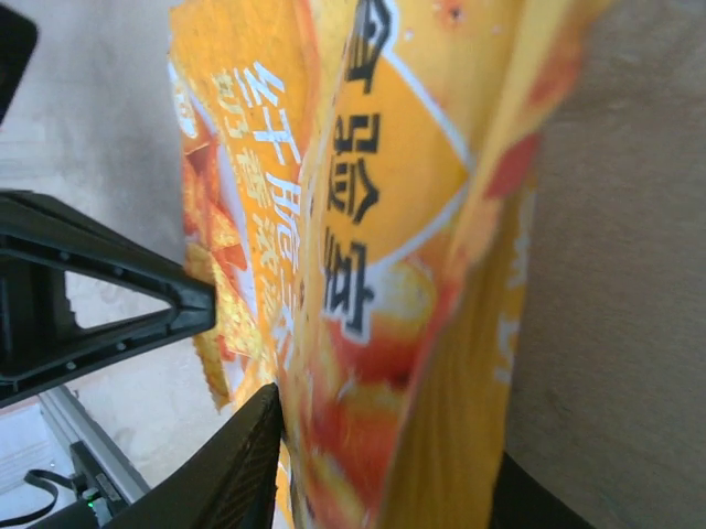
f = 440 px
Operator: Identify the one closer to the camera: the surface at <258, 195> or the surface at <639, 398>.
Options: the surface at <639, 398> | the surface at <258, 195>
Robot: the surface at <639, 398>
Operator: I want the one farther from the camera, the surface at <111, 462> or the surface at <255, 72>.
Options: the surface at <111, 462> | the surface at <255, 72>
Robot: the surface at <111, 462>
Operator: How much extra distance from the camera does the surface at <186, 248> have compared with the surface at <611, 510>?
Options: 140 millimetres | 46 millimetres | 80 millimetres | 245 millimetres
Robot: 80 millimetres
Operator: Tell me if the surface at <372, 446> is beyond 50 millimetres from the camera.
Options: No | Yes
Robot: Yes
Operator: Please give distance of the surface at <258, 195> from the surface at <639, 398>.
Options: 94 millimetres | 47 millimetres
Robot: 94 millimetres
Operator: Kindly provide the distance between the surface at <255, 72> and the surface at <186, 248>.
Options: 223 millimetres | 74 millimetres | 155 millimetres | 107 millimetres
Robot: 74 millimetres
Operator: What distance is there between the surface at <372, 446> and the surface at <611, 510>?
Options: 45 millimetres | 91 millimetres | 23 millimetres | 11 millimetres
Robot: 45 millimetres
